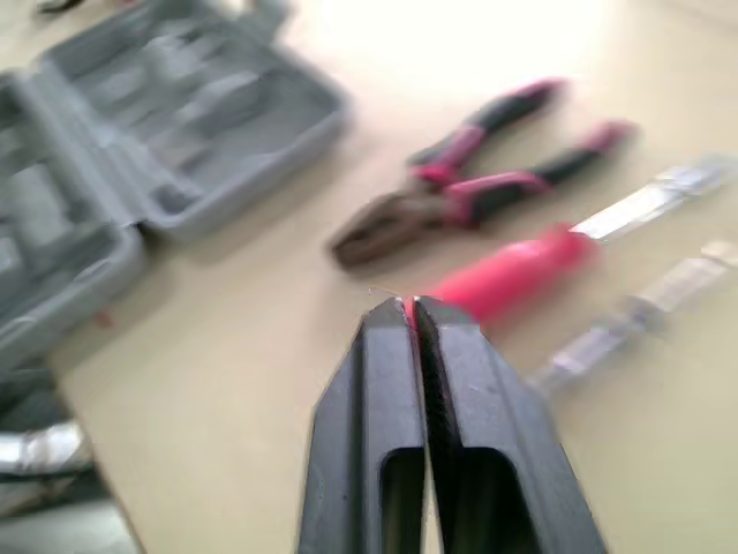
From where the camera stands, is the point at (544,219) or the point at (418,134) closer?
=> the point at (544,219)
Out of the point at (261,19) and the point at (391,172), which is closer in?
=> the point at (391,172)
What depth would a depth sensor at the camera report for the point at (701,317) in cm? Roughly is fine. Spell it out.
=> seventeen centimetres
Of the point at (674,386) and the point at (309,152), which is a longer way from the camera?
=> the point at (309,152)
